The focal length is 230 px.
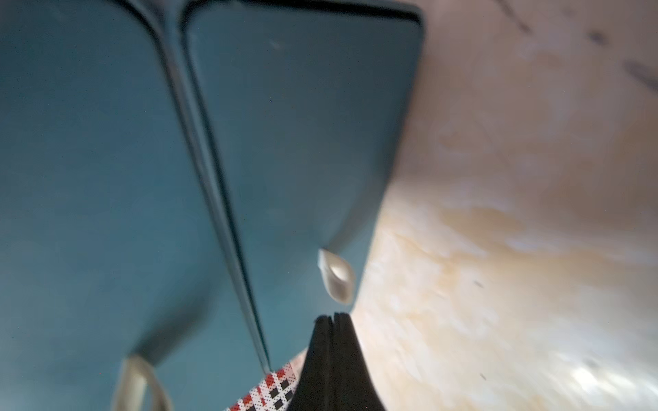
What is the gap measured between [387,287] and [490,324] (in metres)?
0.057

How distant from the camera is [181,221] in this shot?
0.065m

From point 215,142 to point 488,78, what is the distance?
0.257 ft

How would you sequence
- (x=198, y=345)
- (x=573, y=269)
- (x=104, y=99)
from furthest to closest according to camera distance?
1. (x=198, y=345)
2. (x=573, y=269)
3. (x=104, y=99)

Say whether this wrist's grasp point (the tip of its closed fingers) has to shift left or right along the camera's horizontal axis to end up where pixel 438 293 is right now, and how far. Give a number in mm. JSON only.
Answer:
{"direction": "right", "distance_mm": 51}

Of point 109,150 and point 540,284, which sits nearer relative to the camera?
point 109,150

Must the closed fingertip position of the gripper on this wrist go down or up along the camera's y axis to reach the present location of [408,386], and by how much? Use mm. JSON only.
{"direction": "down", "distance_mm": 65}

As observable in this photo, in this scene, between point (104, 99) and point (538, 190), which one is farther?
point (538, 190)

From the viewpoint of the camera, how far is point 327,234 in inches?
4.21

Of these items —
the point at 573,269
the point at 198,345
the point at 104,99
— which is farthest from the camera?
the point at 198,345

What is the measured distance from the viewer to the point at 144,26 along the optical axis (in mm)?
42

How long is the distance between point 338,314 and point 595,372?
0.080 meters

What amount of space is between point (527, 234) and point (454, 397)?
0.326 feet

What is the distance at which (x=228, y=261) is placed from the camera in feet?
0.272

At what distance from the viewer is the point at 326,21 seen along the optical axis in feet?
0.186

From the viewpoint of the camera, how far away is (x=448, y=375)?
0.393 ft

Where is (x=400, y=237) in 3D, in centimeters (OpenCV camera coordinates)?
(3.6, 1.7, 11.8)

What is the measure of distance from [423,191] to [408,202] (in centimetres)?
1.0

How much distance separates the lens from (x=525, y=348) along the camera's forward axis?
0.274ft

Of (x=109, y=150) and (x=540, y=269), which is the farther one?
(x=540, y=269)

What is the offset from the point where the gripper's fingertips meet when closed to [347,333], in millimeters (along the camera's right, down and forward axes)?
(6, -8, -14)

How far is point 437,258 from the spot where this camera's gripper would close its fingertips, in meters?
0.055

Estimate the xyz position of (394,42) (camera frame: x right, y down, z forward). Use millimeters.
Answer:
(20, -46, 72)

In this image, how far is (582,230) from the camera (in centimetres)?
6.1

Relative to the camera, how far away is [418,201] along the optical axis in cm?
10.2

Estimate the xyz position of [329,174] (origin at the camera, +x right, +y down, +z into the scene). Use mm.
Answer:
(0, -10, 87)

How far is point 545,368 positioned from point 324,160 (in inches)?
4.04
